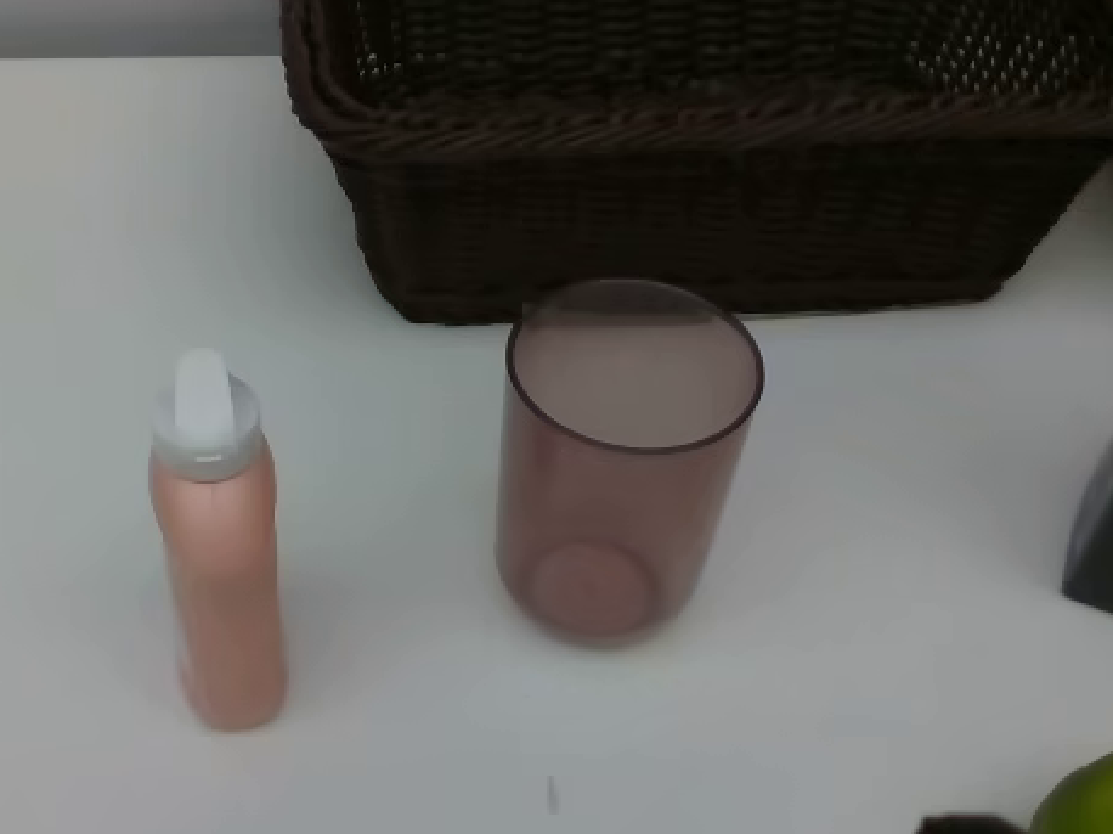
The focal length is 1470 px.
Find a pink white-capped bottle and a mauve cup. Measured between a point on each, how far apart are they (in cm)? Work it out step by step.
Pink white-capped bottle: at (217, 558), depth ~ 38.2 cm
Mauve cup: at (623, 458), depth ~ 38.2 cm
Difference in the image plane ~ 10.8 cm
Depth difference = 38.2 - 38.2 = 0.0 cm
Straight-line distance = sqrt(difference in the image plane**2 + depth difference**2) = sqrt(10.8**2 + 0.0**2) = 10.8 cm
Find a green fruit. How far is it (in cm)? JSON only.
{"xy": [1102, 818], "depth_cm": 36.4}
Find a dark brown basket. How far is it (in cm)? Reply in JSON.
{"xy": [684, 212], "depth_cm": 50.3}
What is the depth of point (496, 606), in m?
0.470
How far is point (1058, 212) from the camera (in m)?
0.512
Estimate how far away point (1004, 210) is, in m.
0.510
